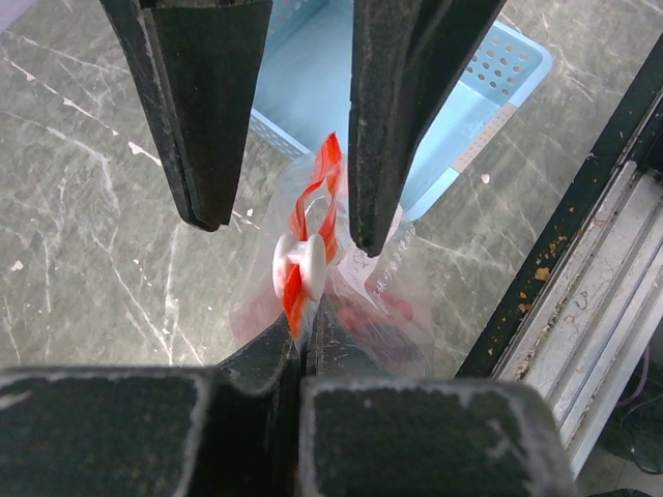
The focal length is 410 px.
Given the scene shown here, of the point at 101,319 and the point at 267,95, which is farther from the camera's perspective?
the point at 267,95

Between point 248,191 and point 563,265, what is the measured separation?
0.321 m

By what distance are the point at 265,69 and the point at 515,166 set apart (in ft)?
0.977

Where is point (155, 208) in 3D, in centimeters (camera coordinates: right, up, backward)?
(-18.8, 4.6, -43.5)

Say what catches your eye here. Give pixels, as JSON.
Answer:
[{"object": "orange-red zipper", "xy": [323, 176]}]

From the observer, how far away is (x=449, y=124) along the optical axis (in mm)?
426

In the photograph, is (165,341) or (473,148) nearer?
(473,148)

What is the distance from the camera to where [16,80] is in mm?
508

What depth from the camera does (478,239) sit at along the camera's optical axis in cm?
39.1

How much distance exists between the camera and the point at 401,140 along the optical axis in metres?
0.083

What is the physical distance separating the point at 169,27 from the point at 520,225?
0.380 meters

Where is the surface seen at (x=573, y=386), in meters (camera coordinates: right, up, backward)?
(0.209, -0.116, -0.345)

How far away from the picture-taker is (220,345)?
38.5 cm

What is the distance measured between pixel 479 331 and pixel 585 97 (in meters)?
0.277

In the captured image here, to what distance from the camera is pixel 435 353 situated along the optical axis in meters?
0.364

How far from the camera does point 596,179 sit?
0.403 meters

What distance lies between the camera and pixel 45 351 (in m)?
0.401

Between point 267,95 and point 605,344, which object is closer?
point 605,344
